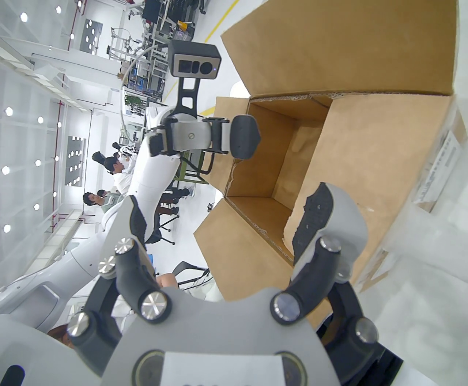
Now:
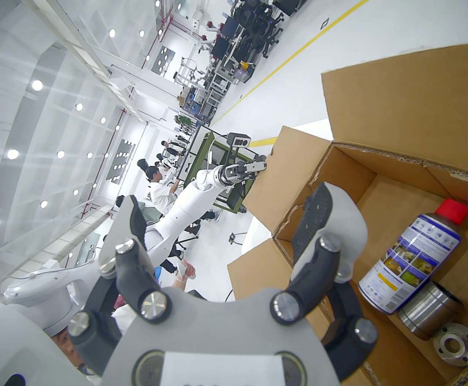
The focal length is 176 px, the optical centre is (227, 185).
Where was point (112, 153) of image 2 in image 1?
[62, 154]
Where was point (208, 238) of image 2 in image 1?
[188, 214]
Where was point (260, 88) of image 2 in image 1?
hidden
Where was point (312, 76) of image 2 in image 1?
hidden
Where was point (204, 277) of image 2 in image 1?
[195, 250]
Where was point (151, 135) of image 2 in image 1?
[100, 124]
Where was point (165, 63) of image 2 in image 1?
[94, 39]
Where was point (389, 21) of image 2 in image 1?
out of view
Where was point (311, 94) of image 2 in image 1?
hidden
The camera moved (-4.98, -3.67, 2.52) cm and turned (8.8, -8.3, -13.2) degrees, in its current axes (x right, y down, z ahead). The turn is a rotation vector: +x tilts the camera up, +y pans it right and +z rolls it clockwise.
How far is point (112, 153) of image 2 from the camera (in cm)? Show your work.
Same point in image 1: (62, 154)
Lens distortion: too large to triangulate
Depth ≈ 618.4 cm
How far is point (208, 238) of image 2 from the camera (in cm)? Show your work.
Same point in image 1: (188, 214)
Lens distortion: small
Corrected for the turn = (188, 214) rotated by (-8.8, 8.3, 13.2) degrees = (204, 234)
Parallax in x = 204 − 208 = -4 px, too small to triangulate
Depth ≈ 283.2 cm
